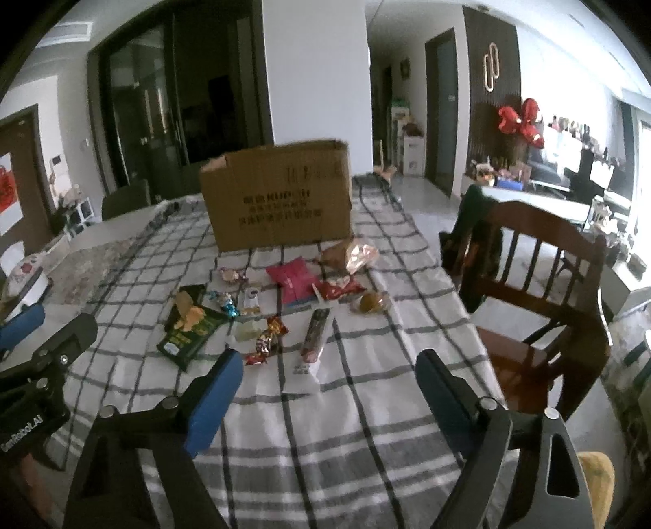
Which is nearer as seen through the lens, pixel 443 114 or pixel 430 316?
pixel 430 316

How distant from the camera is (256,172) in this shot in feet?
1.071

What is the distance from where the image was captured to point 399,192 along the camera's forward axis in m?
2.711

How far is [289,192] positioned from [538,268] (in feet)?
6.749

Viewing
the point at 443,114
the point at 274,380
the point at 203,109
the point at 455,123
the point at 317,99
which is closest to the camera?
the point at 274,380

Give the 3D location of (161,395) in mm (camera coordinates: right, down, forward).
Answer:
(-173, 119, 196)

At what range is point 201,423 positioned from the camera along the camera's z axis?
0.064 m

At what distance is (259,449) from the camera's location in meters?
0.161

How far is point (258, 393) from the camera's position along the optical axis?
0.668 ft

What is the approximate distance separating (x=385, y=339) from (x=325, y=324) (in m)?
0.063

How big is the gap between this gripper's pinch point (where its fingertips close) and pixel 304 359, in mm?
98

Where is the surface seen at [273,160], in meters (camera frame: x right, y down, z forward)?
(-0.078, -0.168, 0.317)

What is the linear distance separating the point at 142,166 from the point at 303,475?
2218mm

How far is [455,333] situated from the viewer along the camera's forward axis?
9.50 inches

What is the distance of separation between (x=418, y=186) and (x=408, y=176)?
462mm

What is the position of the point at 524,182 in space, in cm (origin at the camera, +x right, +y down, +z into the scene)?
(192.4, -96.8, 178.6)

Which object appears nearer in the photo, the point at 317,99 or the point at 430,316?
the point at 430,316

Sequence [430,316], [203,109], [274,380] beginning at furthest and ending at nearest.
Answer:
[203,109] > [430,316] > [274,380]

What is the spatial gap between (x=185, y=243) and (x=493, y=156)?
8.938 feet

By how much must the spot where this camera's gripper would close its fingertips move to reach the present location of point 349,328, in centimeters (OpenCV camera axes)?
(2.0, 1.4, 13.2)

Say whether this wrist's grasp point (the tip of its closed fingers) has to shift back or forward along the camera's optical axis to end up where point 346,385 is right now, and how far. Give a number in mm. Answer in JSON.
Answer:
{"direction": "forward", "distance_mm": 78}

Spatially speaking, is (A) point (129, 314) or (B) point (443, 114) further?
(B) point (443, 114)

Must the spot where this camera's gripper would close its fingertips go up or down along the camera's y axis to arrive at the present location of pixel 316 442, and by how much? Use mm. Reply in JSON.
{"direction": "down", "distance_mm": 91}

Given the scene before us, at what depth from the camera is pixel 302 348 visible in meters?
0.244

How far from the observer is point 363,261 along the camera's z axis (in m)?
0.318

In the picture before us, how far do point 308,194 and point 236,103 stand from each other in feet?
5.111

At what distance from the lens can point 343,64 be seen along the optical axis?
3.403 feet
